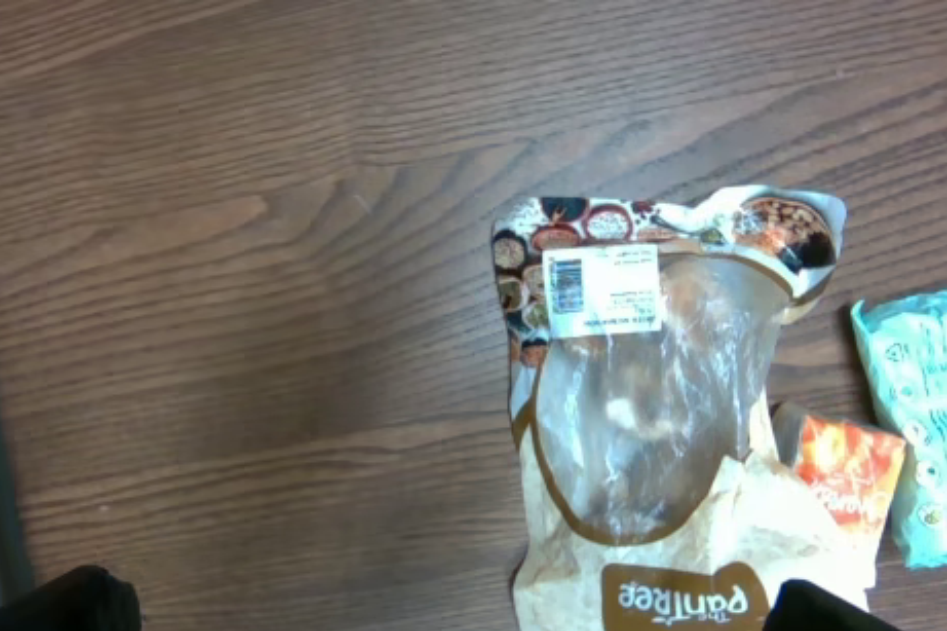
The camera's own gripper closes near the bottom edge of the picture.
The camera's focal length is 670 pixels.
fingers to the white label at [602, 278] forward along the approach axis: 20.4 cm
end effector lateral offset to the packet at [945, 342]: Right by 22.6 cm
the white label at [602, 278] left or right of hand: Right
